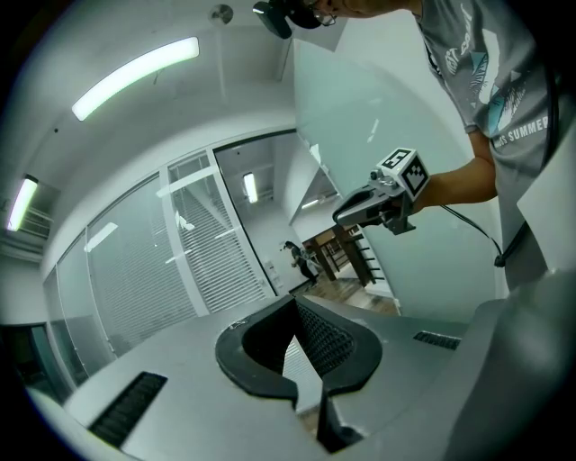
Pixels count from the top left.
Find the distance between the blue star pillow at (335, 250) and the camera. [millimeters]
I don't see the blue star pillow anywhere in the frame.
